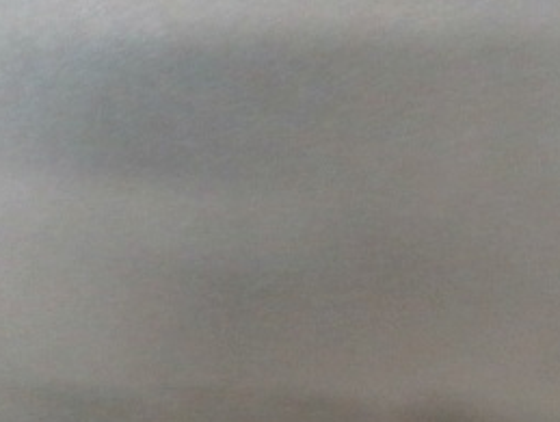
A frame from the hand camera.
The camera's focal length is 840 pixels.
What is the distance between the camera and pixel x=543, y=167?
about 18.3 centimeters
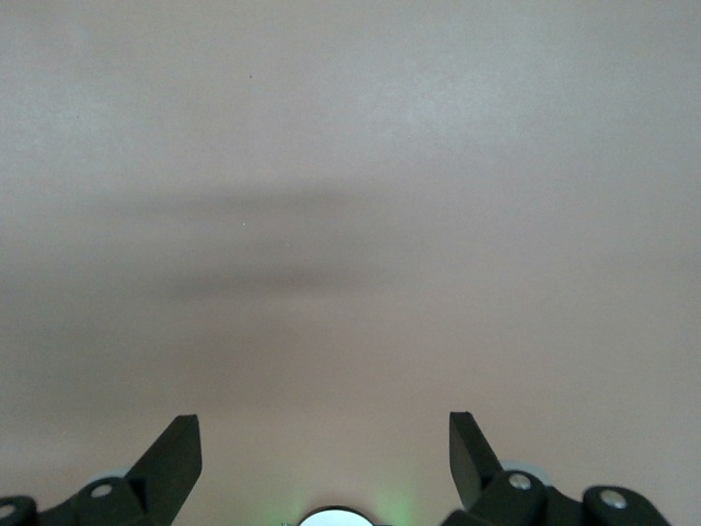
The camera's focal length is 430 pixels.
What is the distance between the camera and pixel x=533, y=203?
about 55.6 centimeters
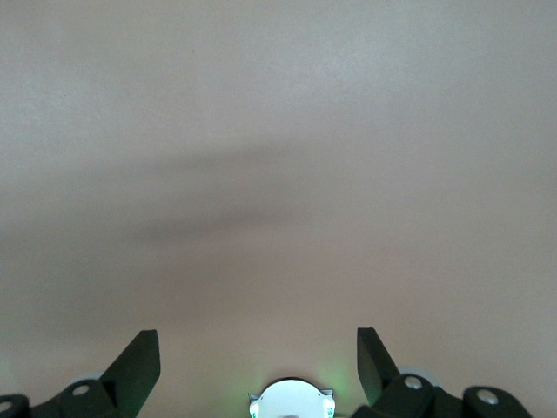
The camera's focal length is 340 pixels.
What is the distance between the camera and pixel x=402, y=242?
about 62.9 centimeters
